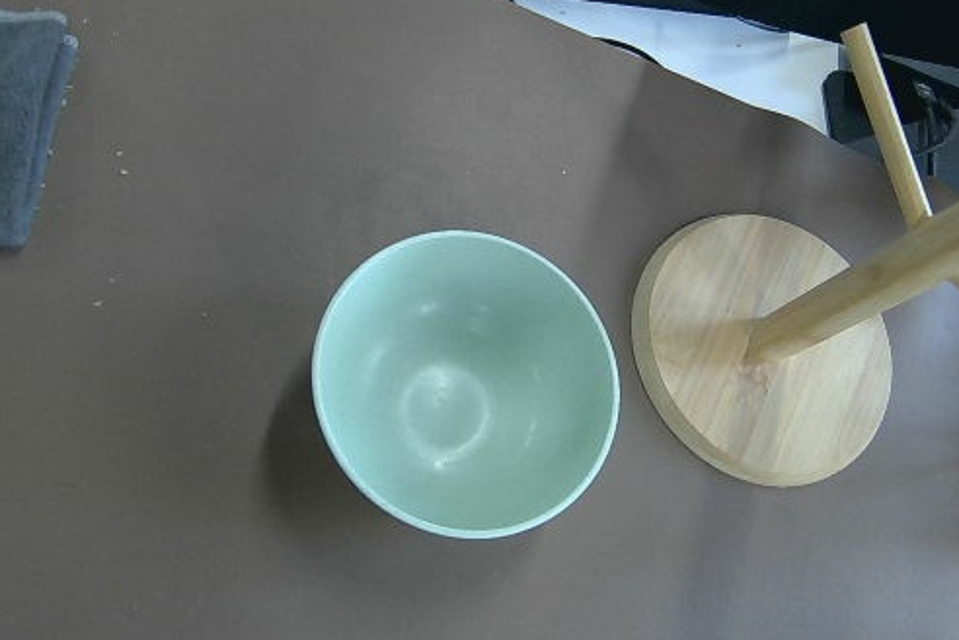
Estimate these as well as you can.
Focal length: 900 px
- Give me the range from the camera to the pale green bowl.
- 42.9 centimeters
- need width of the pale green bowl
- 13.2 centimeters
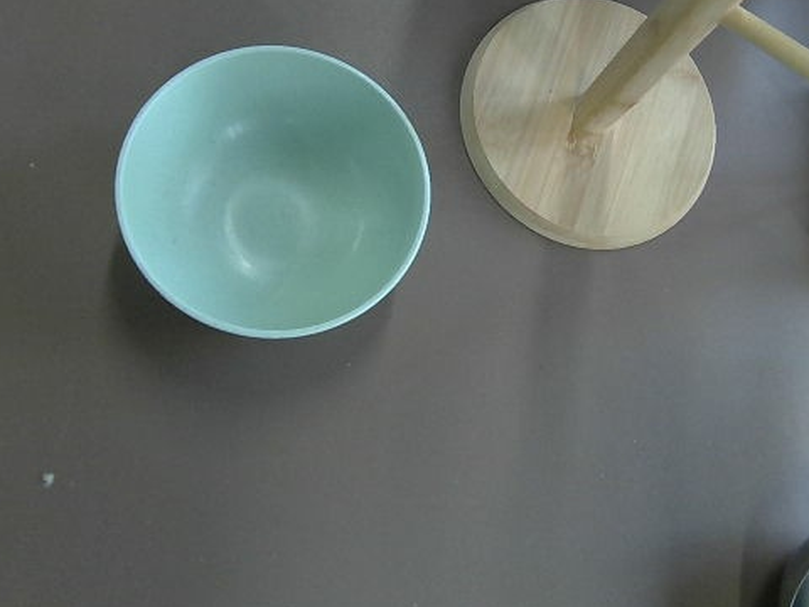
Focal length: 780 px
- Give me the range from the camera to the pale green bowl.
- 38.7 centimeters
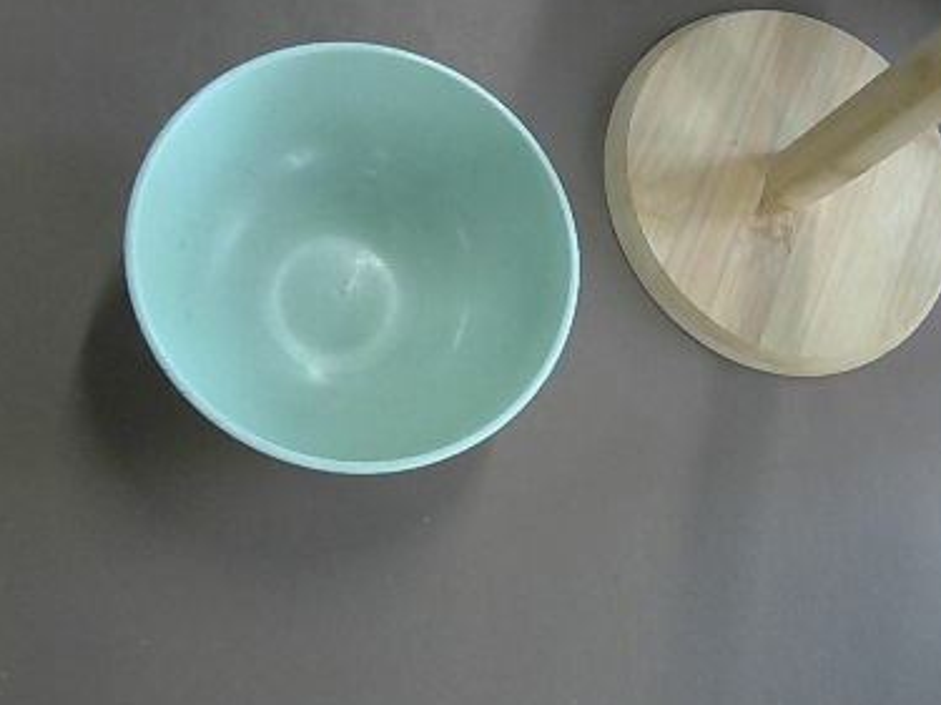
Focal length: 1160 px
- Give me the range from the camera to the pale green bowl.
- 39.0 centimeters
